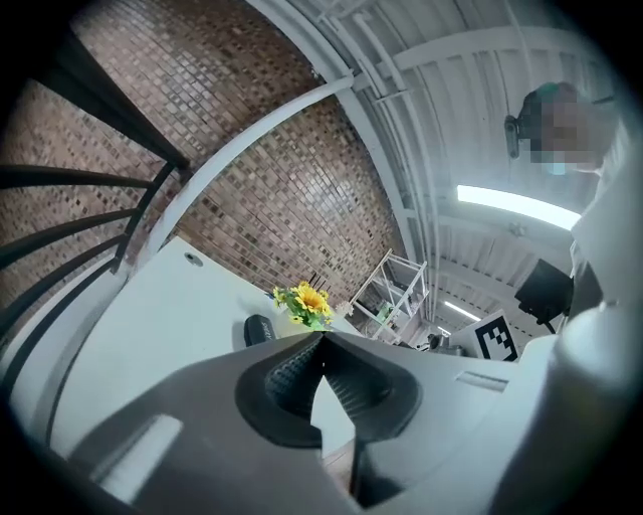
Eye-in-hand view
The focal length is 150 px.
| more remote of the spot at pixel (x=442, y=141) and the spot at pixel (x=183, y=244) | The spot at pixel (x=442, y=141) |
| which farther the spot at pixel (x=304, y=298) or the spot at pixel (x=424, y=289) | The spot at pixel (x=424, y=289) |
| the spot at pixel (x=377, y=256) distance to camera | 213 cm |
| true distance the spot at pixel (x=183, y=244) to the spot at pixel (x=304, y=298) | 43 cm |
